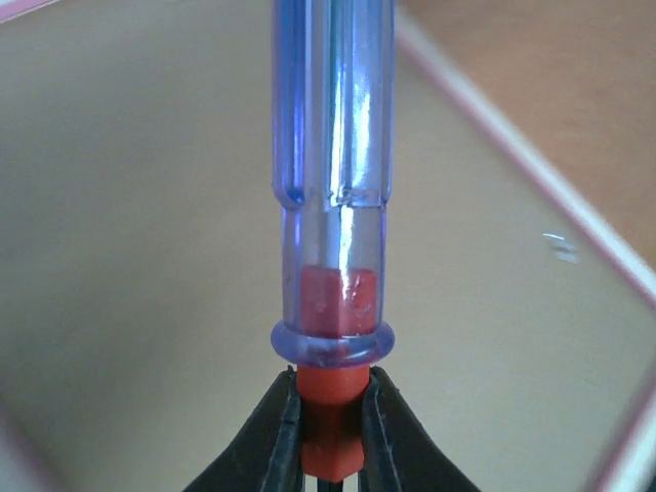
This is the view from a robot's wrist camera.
Q: depth from camera for the spot at (x=387, y=366)
A: 22.3 centimeters.
Q: Is the spot at (x=473, y=374) at less than 50 centimeters from the camera?
A: Yes.
Q: How far back from the lens is the spot at (x=83, y=230)?
A: 20.6 centimeters.
Q: need distance the spot at (x=280, y=388) to the spot at (x=16, y=405)
A: 16.9 centimeters.
Q: Let me check the distance from the spot at (x=387, y=366) to the spot at (x=87, y=112).
A: 22.2 centimeters.
Q: the depth at the spot at (x=87, y=112)?
A: 22.5 centimeters.
Q: Going by depth from the camera, is the spot at (x=16, y=405) the nearer one relative to the spot at (x=276, y=450)?
A: No.
Q: Depth of the spot at (x=280, y=388) from the viewer?
A: 7.9 centimeters.
